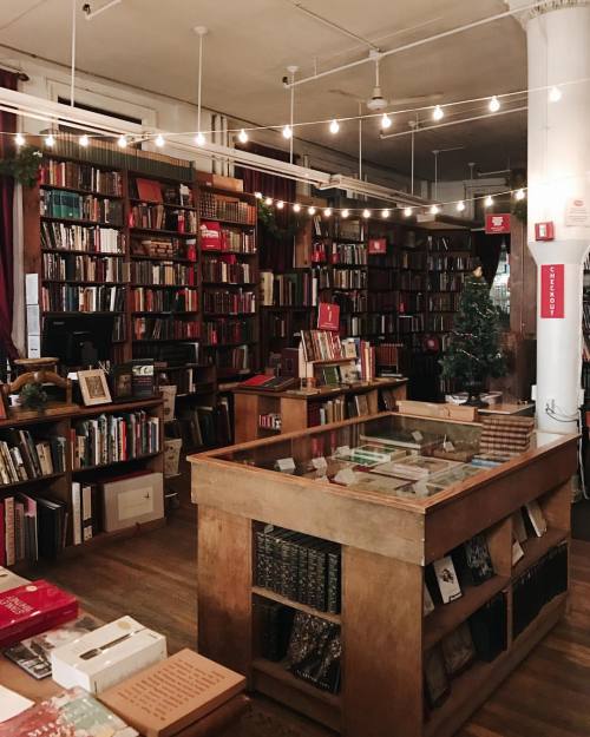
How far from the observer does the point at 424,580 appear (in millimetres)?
2350

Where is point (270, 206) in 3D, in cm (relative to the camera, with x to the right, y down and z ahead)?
(-32, -215, 882)

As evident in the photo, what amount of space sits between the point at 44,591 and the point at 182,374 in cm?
545

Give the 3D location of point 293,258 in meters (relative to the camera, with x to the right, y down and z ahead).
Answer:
(-0.02, -1.53, 9.27)

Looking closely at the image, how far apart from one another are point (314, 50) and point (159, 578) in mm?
5087

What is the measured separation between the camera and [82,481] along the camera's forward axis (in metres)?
4.90

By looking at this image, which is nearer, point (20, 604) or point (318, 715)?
point (20, 604)

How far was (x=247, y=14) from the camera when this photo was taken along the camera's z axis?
18.6 feet

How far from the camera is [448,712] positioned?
8.18 ft

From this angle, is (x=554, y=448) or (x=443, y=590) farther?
(x=554, y=448)

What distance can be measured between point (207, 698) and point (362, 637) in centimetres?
94

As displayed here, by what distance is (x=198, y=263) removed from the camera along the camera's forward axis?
25.1 feet

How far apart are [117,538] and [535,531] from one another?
2872mm

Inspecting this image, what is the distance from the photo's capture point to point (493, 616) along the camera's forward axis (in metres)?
2.86

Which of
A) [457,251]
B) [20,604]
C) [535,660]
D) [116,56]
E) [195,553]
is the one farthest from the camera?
[457,251]

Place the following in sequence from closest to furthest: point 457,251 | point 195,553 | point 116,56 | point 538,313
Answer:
point 195,553 → point 538,313 → point 116,56 → point 457,251

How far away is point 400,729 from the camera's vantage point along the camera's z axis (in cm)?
232

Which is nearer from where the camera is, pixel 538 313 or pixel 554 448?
pixel 554 448

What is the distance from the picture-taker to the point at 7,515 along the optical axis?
4.16 metres

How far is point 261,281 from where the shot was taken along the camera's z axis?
865 cm

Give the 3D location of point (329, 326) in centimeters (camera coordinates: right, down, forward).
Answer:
(34, -41, 648)

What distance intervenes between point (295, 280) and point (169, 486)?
3.93 m

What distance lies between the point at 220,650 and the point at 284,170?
4970 mm
